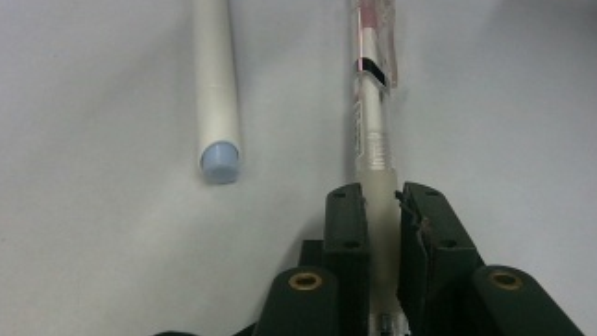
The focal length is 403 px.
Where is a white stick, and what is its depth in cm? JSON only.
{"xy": [211, 78], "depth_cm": 12.6}
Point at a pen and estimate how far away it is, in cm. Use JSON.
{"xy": [372, 122], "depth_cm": 10.5}
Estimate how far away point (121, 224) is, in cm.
11.6
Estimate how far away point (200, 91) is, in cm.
12.6
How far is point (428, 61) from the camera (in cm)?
14.8
